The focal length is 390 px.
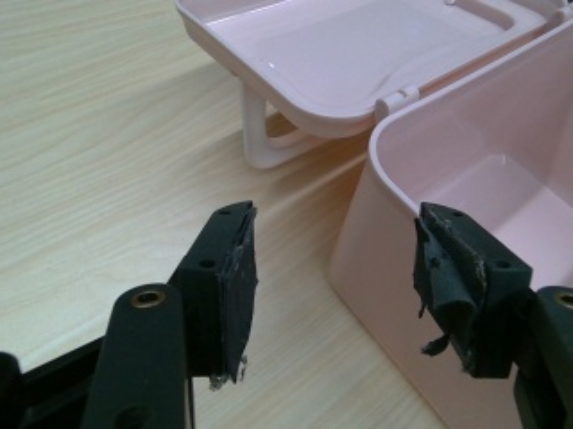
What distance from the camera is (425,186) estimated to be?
28.2 centimetres

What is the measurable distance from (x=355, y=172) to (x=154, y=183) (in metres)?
0.152

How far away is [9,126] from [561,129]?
0.417m

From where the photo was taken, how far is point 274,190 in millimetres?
292

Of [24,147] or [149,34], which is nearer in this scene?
[24,147]

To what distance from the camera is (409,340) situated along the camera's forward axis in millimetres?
200

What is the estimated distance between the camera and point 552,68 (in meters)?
0.244

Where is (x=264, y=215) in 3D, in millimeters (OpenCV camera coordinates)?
(-16, 1, 280)

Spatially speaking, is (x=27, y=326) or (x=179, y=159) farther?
(x=179, y=159)

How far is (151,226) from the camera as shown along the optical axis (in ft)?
0.880

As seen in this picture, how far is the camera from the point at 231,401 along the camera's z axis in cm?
21.6

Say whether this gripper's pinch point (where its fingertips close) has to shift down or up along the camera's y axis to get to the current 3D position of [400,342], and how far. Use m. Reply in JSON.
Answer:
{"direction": "down", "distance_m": 0.062}

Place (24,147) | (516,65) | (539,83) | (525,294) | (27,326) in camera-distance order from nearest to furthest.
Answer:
(525,294)
(516,65)
(27,326)
(539,83)
(24,147)

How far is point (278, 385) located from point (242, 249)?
163 millimetres

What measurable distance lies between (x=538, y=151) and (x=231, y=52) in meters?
0.254

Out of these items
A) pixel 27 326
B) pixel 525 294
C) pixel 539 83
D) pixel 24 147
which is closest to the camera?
pixel 525 294

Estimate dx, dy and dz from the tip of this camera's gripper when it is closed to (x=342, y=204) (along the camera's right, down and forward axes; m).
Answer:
(0.028, -0.015, 0.177)

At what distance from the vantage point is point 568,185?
29.7 centimetres

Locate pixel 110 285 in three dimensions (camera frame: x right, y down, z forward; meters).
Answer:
(-0.109, 0.044, 0.245)

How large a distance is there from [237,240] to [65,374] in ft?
0.129

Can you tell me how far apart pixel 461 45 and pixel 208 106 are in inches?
7.82

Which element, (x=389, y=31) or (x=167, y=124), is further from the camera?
(x=167, y=124)

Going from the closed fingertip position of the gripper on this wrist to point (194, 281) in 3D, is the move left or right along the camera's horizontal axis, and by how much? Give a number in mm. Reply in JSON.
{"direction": "left", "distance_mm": 32}

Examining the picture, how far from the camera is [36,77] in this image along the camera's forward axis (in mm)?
332

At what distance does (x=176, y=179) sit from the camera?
29.0 centimetres

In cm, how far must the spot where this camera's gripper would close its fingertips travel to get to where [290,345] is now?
14.1

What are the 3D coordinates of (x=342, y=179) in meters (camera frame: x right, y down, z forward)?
(0.044, -0.027, 0.302)
